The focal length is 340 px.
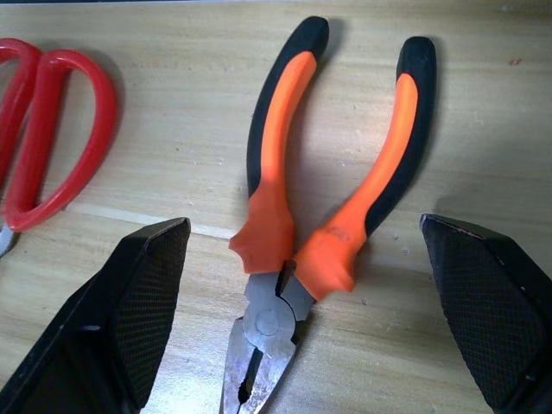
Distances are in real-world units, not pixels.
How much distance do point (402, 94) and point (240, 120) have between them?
6.0cm

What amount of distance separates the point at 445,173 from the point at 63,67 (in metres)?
0.169

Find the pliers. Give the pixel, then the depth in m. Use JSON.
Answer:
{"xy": [343, 231], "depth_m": 0.105}

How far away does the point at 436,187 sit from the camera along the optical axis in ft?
0.372

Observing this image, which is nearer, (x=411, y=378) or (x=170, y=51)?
(x=411, y=378)

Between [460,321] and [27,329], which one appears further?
[27,329]

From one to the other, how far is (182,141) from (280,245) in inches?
2.50

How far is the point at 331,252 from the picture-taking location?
10.4 cm

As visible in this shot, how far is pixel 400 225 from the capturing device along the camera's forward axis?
114 millimetres

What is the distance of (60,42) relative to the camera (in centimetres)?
16.2

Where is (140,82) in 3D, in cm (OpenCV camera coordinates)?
(-6.0, -5.5, 14.9)

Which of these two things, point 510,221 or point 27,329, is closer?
point 510,221

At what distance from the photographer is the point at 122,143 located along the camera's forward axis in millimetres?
146

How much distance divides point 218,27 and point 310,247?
103mm

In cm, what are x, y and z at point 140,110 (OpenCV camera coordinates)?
(-5.9, -4.2, 14.6)

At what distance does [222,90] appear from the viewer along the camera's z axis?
0.456ft

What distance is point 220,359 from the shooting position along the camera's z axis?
0.121 m

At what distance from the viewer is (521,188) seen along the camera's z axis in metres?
0.108
